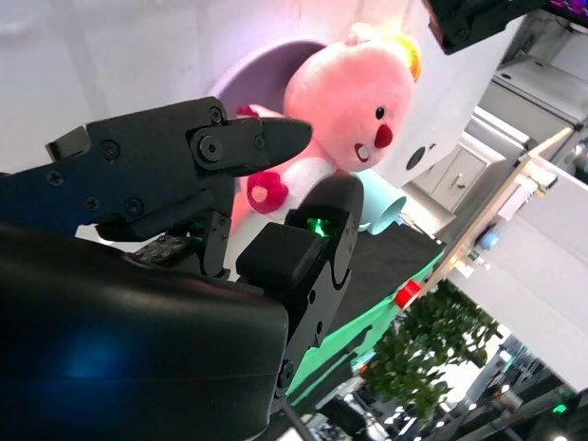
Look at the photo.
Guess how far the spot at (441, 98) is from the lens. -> 26.6in.
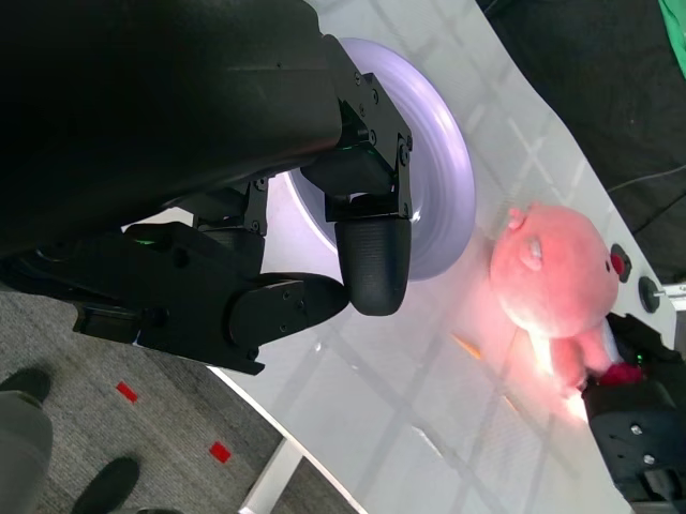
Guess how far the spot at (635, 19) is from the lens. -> 30.5in.
